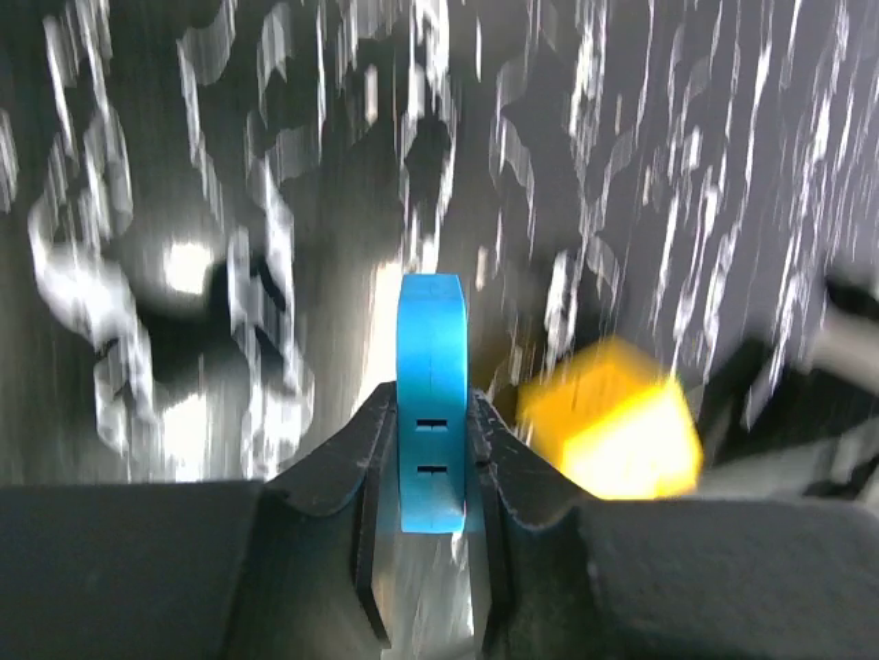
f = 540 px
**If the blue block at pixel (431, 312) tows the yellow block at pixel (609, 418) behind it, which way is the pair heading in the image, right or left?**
left

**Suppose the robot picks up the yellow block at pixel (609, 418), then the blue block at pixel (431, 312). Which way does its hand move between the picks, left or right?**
left

